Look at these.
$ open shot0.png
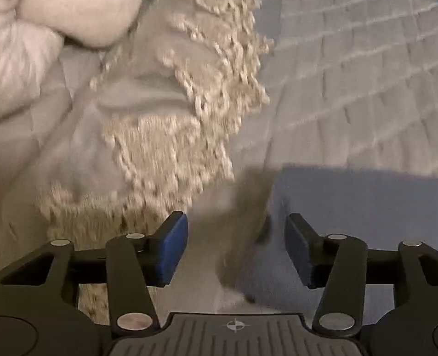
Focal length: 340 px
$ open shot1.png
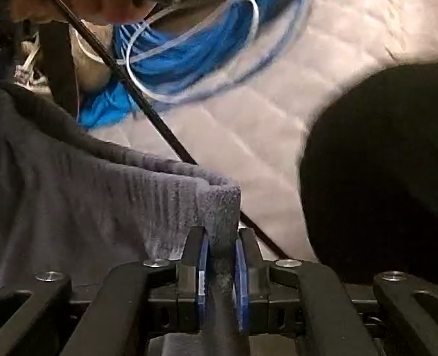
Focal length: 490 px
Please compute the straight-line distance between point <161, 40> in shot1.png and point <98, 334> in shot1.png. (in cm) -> 56.5 cm
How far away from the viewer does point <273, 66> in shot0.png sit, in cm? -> 28.7 cm
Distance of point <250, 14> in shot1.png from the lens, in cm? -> 50.3 cm
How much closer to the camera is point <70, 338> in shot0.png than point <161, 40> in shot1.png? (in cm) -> 54.6 cm
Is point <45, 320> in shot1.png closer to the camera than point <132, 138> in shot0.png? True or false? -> True
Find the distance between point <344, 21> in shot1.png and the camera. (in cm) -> 41.3 cm
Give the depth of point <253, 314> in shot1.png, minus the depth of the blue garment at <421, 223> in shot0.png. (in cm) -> -7.9 cm
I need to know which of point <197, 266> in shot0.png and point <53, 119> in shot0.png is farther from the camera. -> Point <53, 119> in shot0.png
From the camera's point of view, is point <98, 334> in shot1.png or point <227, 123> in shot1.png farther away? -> Point <227, 123> in shot1.png
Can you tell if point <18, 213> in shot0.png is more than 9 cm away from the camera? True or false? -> True
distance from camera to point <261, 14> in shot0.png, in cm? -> 32.8 cm
